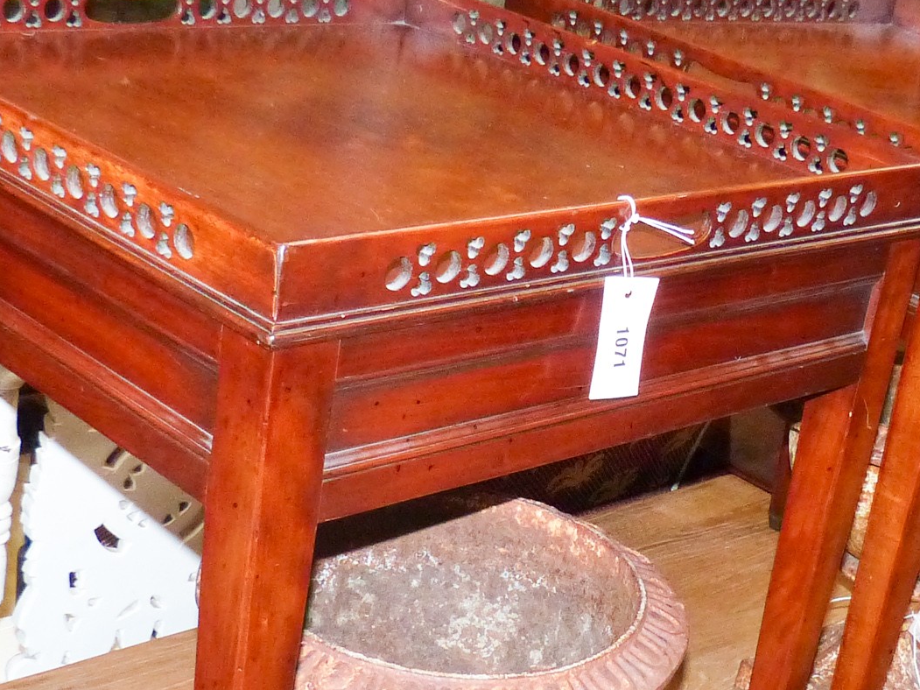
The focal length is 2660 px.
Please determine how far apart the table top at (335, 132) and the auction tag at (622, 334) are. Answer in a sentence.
The real-world distance between the table top at (335, 132) and the auction tag at (622, 334) is approximately 0.9 ft.
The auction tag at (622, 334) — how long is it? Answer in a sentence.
End to end, the auction tag at (622, 334) spans about 0.3 ft.
